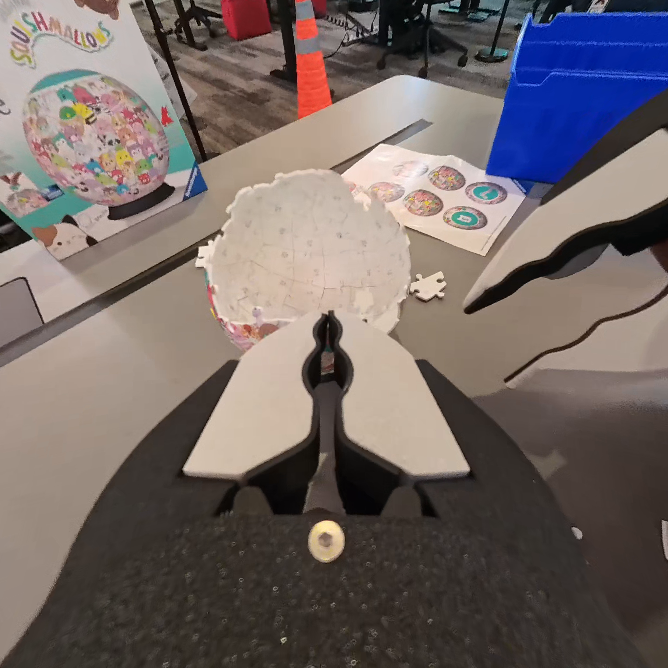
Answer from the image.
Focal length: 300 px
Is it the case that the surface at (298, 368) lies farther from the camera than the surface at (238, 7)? no
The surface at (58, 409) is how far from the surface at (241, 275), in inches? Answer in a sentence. Measured point to point, the surface at (241, 275) and the surface at (58, 409) are 7.5in apart.
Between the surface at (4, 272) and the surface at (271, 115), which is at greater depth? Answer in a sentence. In this photo, of the surface at (4, 272) and the surface at (271, 115), the more distant one is the surface at (271, 115).
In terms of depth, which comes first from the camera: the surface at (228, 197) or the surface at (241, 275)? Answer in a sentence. In this photo, of the surface at (228, 197) and the surface at (241, 275), the one closer to the camera is the surface at (241, 275).
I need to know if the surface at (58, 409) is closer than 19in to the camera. yes
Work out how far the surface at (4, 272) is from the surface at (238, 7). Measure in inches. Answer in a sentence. Between the surface at (4, 272) and the surface at (238, 7), the distance is 168.8in.
